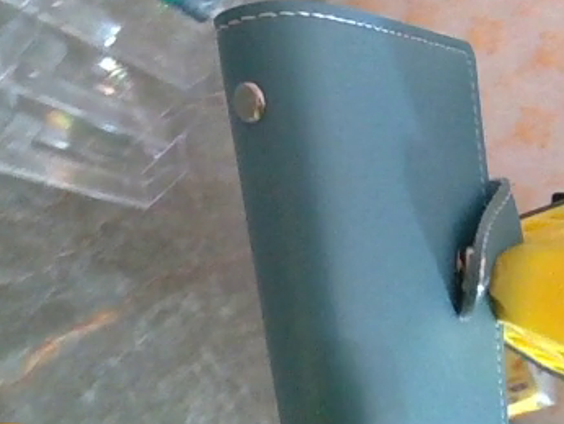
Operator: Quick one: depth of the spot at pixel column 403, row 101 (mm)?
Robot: The distance from the camera to the spot at pixel column 403, row 101 is 128 mm.
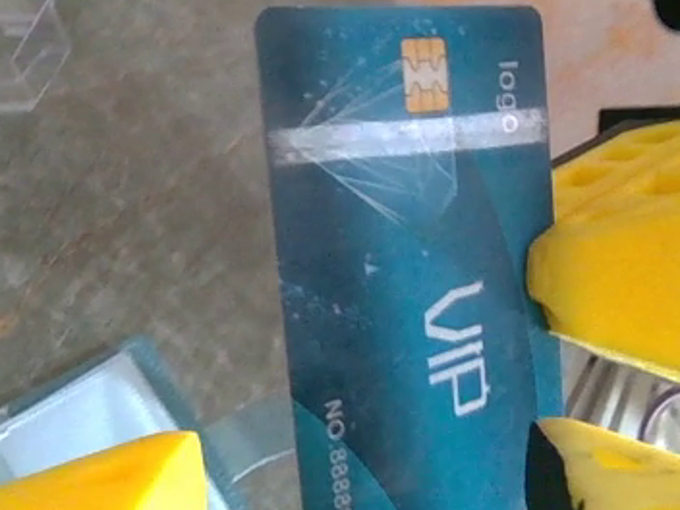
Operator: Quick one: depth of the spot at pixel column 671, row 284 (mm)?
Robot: The distance from the camera to the spot at pixel column 671, row 284 is 121 mm.
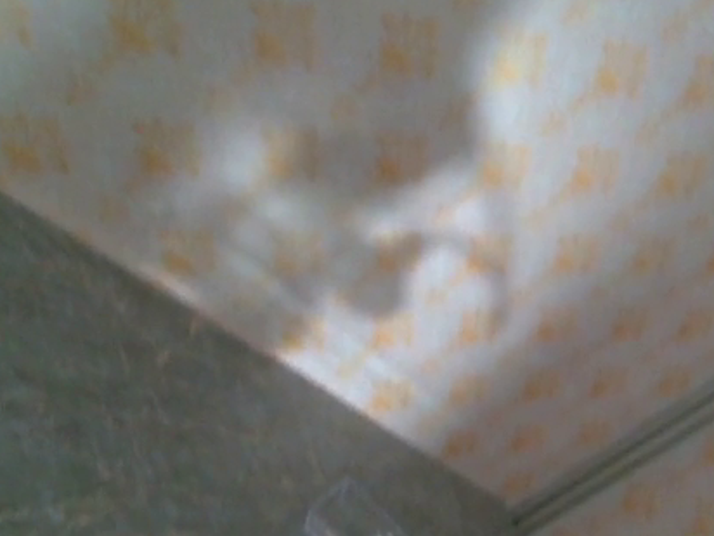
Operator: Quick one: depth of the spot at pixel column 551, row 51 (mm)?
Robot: The distance from the camera to the spot at pixel column 551, row 51 is 558 mm.
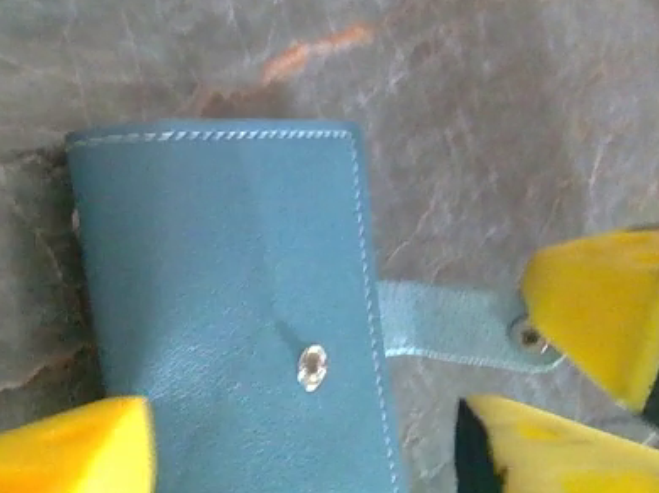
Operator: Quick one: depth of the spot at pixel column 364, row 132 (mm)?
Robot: The distance from the camera to the spot at pixel column 364, row 132 is 198 mm.
